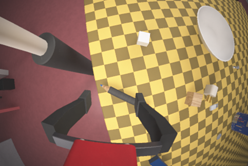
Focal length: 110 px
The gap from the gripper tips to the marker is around 6 centimetres.
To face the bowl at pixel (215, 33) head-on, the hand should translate 32 centimetres right and 14 centimetres up.
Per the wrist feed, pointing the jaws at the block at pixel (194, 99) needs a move down.
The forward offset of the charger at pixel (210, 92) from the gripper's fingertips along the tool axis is 4 centimetres.
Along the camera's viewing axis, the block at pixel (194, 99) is 19 centimetres out.
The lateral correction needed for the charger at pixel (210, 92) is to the right.
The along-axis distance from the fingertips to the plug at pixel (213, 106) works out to 4 centimetres.
